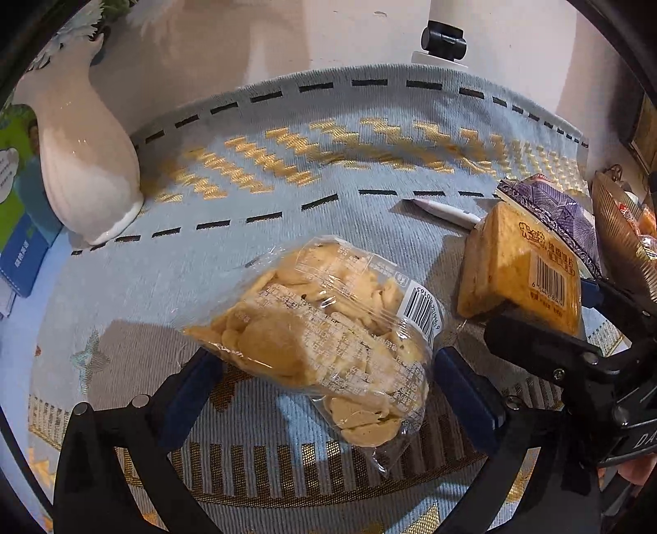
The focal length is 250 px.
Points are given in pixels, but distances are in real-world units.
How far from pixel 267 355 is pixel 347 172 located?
0.143 m

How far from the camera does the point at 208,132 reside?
18.0cm

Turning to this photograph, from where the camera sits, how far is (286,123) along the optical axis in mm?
177

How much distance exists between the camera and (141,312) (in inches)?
4.83

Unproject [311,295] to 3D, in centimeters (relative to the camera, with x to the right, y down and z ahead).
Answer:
(-0.5, 0.8, 9.4)

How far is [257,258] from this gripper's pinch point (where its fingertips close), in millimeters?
63

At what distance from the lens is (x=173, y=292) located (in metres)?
0.132

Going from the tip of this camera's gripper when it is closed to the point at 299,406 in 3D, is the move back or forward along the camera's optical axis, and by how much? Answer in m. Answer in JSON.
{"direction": "back", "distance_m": 0.030}

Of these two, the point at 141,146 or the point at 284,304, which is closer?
the point at 284,304

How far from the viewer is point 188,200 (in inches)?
7.08

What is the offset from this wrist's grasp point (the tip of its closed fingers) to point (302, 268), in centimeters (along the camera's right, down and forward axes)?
(-0.9, -3.7, -2.8)

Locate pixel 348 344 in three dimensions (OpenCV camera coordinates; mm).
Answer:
(8, 24, 85)

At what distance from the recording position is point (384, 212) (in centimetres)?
14.9

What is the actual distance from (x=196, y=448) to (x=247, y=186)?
186 millimetres

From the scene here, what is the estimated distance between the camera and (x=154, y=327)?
118 millimetres

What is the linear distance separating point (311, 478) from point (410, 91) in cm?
23.6

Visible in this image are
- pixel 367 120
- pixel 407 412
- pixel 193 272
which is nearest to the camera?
pixel 407 412

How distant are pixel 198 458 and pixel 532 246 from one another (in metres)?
0.190

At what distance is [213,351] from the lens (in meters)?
0.084

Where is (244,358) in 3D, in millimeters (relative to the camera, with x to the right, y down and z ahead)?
(-28, 29, 81)

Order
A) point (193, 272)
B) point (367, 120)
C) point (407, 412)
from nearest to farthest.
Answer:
point (407, 412) < point (193, 272) < point (367, 120)

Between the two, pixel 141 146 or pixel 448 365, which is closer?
pixel 448 365

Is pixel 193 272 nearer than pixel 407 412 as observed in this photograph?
No

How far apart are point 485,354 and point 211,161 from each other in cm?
25.0

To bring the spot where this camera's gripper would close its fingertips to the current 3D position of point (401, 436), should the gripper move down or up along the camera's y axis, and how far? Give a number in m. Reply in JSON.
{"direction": "down", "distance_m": 0.036}

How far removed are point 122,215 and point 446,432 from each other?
0.266m

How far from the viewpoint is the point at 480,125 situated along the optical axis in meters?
0.152
